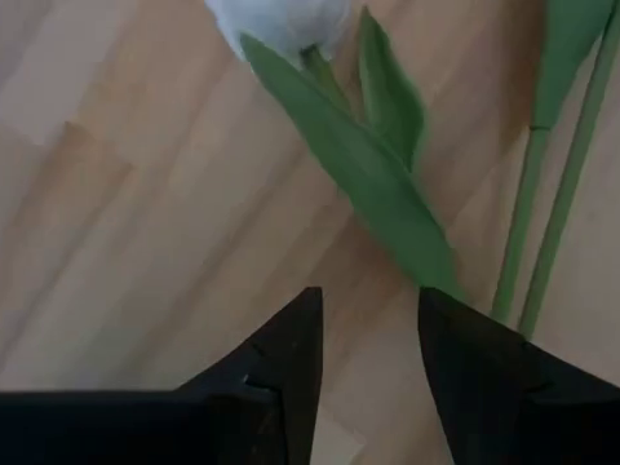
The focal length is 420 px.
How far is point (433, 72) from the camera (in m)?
0.124
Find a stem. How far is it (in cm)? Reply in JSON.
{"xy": [610, 44], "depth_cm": 11.8}
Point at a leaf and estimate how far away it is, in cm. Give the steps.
Location: (394, 109)
Edge pixels: (364, 101), (407, 78)
Size in the image = √((407 - 364)² + (101 - 78)²) = 49 px
Physical size ≈ 1.4 cm
Distance = focal length × physical size / size in the image = 420 × 1.4 / 49 = 12.0 cm
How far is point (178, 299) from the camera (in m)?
0.135
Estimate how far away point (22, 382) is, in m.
0.140
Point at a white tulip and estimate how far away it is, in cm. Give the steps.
Location: (295, 25)
Edge pixels: (221, 32), (344, 32)
Size in the image = 344 - 221 = 123 px
Physical size ≈ 3.6 cm
Distance = focal length × physical size / size in the image = 420 × 3.6 / 123 = 12.3 cm
